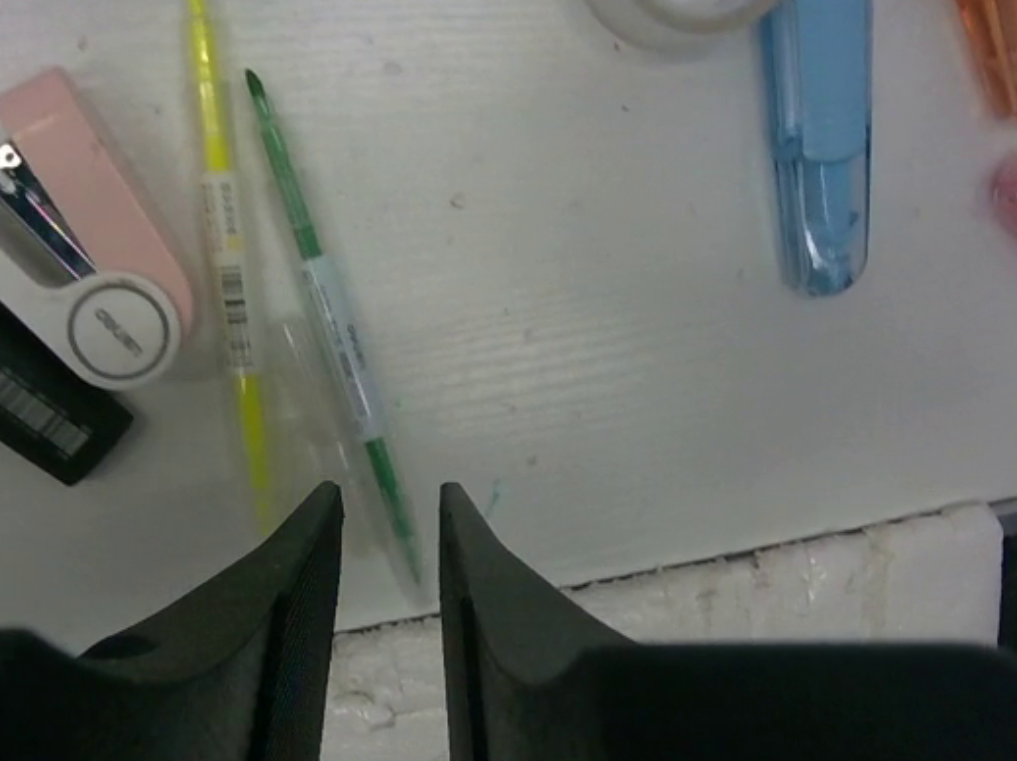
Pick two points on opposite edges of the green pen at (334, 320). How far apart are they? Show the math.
Real size ≈ 13.5 cm
Edge pixels: (264, 88), (414, 580)
Apparent size = √((414 − 264)² + (580 − 88)²) = 514 px
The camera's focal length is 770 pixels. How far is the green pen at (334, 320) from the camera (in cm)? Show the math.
Depth = focal length × real size / apparent size = 770 × 13.5 / 514 = 20.2 cm
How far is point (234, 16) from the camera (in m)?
0.178
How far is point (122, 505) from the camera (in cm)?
19.8
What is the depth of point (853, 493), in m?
0.238
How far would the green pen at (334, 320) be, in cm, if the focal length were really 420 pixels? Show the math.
Depth = focal length × real size / apparent size = 420 × 13.5 / 514 = 11.0 cm
